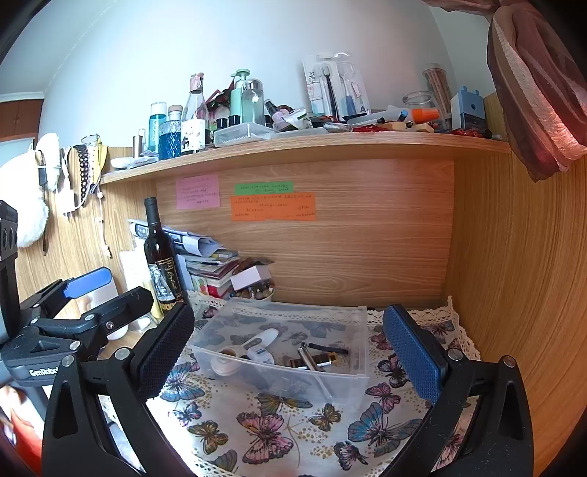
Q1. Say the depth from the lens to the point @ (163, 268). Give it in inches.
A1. The point @ (163, 268) sits 16.2 inches from the camera.

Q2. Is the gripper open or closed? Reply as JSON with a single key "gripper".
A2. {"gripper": "open"}

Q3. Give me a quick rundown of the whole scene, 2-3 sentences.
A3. A robot gripper faces a table set against wood panelling, with a clear plastic bin holding a few loose items on a butterfly-print cloth. A dark bottle and a stack of books and papers sit behind the bin to the left. Above, a curved wooden shelf is crowded with bottles, jars and other clutter, and paper notes are stuck to the panel below it.

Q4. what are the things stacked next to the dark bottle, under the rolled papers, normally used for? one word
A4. Reading

